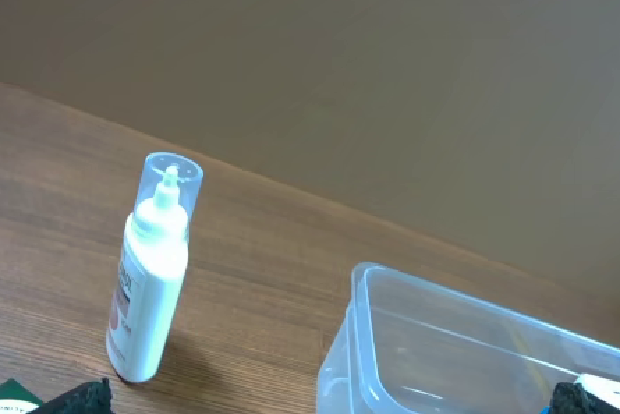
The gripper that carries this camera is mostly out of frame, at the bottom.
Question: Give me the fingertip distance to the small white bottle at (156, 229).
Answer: About 173 mm.

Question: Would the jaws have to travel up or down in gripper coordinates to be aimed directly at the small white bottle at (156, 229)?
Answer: Down.

